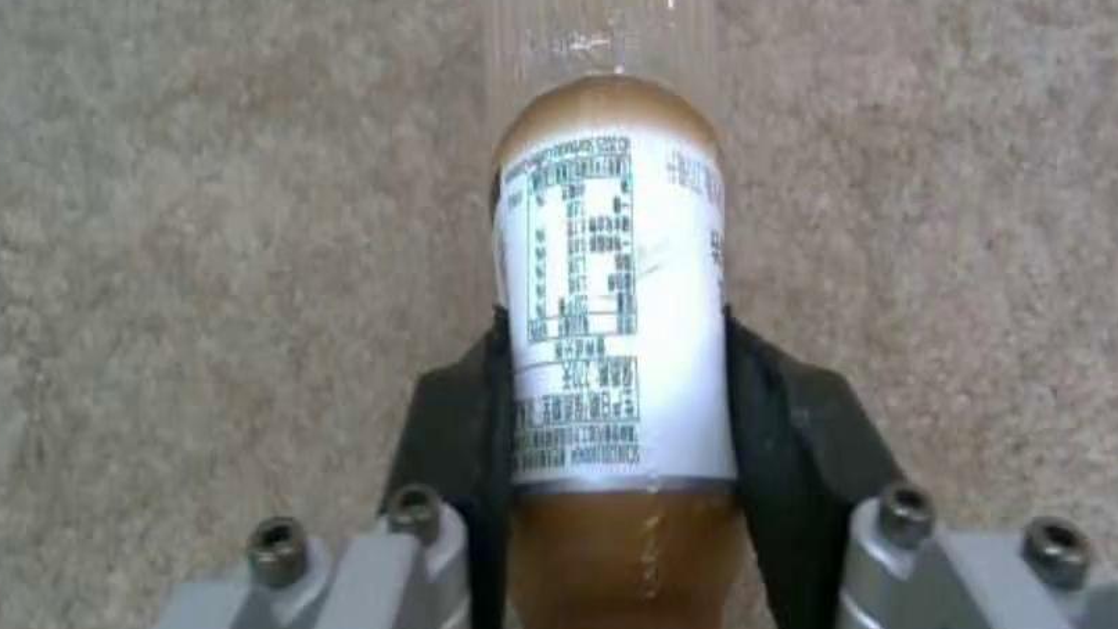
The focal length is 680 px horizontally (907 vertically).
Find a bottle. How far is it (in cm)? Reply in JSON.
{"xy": [625, 550], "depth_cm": 10.7}
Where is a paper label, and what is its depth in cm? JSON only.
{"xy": [611, 211], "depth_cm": 11.6}
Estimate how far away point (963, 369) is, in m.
0.16
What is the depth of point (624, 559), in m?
0.11
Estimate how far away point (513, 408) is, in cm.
11.5
